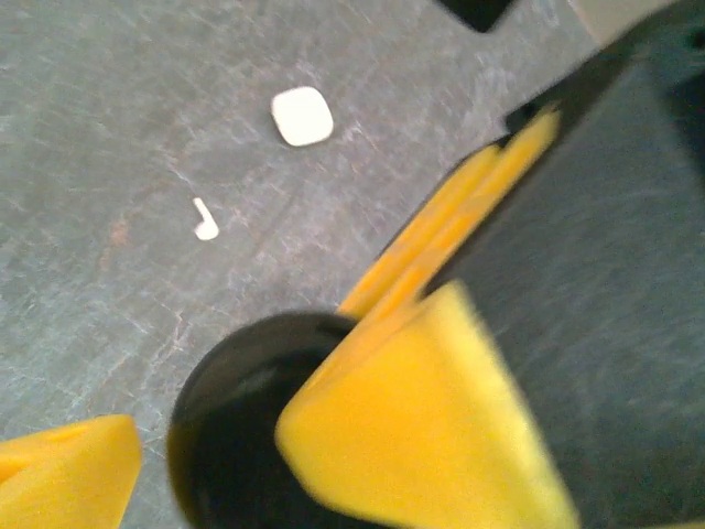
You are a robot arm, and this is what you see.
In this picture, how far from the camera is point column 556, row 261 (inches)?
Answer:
1.9 in
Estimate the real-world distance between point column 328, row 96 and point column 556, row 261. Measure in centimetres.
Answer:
37.0 cm
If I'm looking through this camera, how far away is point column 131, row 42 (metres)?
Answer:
0.337 m
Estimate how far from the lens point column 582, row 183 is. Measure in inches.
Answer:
1.8 in
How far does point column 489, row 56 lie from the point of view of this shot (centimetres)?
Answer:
45.6 cm
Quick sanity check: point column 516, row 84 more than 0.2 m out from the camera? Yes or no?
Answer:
Yes
